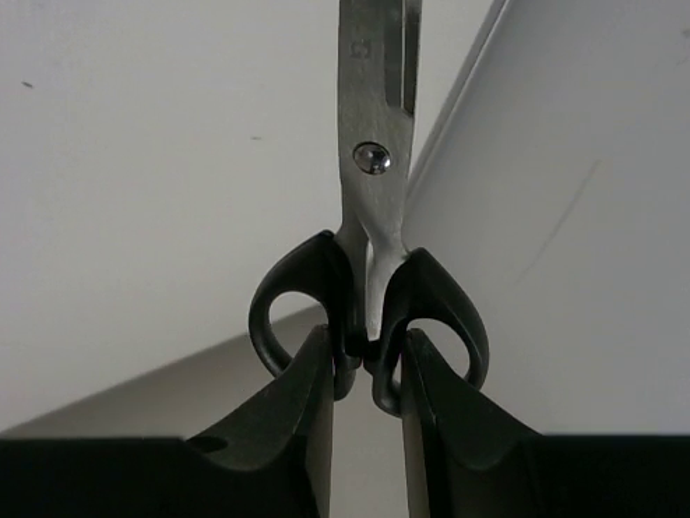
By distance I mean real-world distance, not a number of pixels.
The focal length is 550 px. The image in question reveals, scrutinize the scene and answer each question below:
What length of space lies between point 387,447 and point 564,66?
46.2 centimetres

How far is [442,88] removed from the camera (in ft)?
1.738

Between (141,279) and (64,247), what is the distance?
84mm

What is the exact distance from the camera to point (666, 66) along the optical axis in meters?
0.433

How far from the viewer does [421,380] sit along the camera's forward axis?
0.329 feet

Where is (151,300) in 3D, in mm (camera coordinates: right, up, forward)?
(-169, -37, 493)

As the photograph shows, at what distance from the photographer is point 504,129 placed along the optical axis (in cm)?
56.2

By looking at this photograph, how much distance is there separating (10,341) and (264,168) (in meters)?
0.230

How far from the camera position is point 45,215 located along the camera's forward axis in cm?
35.5

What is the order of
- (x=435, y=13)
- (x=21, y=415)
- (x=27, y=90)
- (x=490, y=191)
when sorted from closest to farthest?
(x=27, y=90) < (x=435, y=13) < (x=21, y=415) < (x=490, y=191)

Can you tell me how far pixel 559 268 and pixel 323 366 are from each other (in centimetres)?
50.5

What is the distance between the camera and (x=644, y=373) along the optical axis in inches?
20.51

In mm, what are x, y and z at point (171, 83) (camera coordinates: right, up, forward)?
(-106, 108, 340)

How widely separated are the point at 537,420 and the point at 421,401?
0.610 metres

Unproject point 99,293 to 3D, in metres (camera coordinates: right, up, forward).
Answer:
(-0.193, -0.027, 0.443)

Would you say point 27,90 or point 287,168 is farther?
point 287,168

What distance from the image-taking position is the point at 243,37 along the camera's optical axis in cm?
34.6

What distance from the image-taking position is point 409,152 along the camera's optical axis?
0.104m

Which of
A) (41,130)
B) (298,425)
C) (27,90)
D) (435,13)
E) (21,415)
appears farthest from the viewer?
(21,415)

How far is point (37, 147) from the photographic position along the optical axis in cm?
31.7

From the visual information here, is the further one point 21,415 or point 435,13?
point 21,415

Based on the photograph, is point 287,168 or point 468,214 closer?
point 287,168

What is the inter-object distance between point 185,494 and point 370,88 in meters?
0.077
